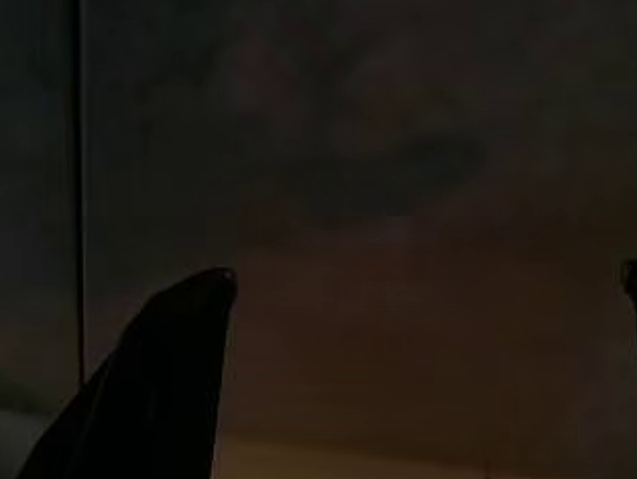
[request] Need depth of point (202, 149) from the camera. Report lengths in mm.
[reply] 182mm.
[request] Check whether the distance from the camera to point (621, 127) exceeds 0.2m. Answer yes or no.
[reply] No.
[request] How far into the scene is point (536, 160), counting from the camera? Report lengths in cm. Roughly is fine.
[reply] 17cm.
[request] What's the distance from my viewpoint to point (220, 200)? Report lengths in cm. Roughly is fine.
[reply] 21cm.
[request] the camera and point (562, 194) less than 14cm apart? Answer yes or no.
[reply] No.
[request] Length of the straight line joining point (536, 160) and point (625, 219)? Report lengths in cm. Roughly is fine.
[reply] 4cm.
